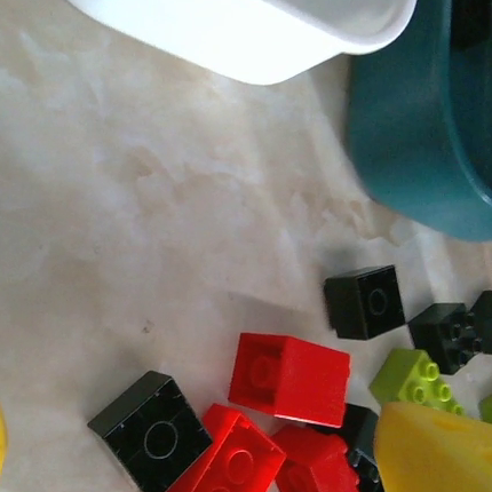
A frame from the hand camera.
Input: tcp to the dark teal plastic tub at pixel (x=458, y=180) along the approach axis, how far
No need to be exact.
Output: 13 centimetres.
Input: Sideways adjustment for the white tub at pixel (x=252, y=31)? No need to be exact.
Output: Right: 2 centimetres.
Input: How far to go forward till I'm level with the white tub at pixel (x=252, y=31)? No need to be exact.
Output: 12 centimetres.
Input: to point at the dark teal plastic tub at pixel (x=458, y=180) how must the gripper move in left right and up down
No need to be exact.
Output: Right: 12 centimetres / up: 2 centimetres.
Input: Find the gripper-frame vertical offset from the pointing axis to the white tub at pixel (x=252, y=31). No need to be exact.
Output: Up: 7 centimetres.
